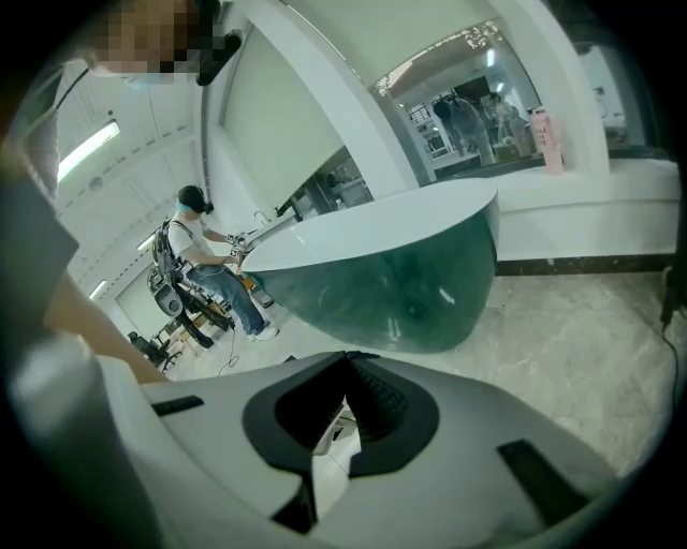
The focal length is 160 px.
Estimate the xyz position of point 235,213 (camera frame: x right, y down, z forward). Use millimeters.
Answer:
(-2022, -1122, 2597)

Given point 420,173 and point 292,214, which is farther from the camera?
point 292,214

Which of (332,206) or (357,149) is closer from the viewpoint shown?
(357,149)

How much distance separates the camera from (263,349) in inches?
50.39

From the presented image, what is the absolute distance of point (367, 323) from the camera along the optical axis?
0.534 m

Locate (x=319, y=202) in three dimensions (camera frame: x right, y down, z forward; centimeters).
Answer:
(-25.1, -72.9, 155.5)

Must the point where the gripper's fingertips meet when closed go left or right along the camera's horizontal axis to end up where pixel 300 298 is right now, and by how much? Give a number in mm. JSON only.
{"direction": "left", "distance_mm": 169}

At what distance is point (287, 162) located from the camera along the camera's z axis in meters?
1.285

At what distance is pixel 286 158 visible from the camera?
4.129 feet

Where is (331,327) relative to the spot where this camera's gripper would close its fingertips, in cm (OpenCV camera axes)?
(-5.4, 20.0, 63.4)

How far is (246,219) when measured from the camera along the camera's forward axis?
2385 mm

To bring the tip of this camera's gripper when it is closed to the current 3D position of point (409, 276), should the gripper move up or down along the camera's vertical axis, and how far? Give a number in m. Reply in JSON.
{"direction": "up", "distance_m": 0.049}

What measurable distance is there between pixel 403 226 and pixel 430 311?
514 mm

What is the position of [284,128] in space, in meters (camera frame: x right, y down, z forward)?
(-0.489, -1.208, 1.028)

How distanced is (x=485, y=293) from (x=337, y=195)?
1475 millimetres

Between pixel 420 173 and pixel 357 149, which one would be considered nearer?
pixel 357 149

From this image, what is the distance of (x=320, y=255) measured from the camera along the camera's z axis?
3.782 feet

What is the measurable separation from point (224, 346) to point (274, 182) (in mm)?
2129

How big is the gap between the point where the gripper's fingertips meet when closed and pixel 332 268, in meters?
0.298

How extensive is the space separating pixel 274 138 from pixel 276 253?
1117 mm

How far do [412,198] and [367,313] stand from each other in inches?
22.33

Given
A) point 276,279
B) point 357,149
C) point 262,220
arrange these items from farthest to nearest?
point 262,220, point 357,149, point 276,279

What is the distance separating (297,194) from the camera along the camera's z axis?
1.663m

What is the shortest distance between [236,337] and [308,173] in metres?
2.082

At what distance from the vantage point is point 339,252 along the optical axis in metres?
1.088

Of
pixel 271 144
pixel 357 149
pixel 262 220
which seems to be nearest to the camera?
pixel 357 149

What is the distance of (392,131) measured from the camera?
696 mm
